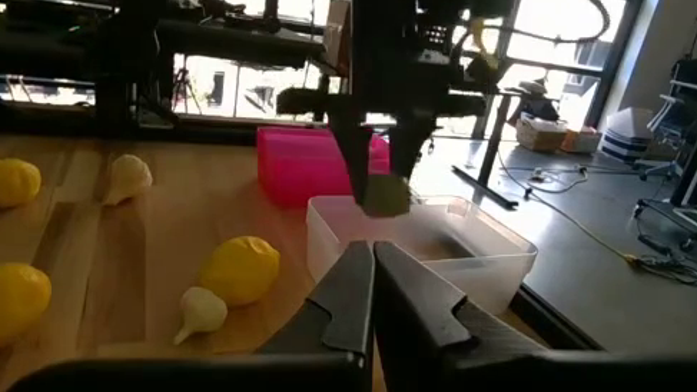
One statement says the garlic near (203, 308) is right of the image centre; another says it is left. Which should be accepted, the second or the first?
The second

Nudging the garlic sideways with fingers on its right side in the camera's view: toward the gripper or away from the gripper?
Away from the gripper

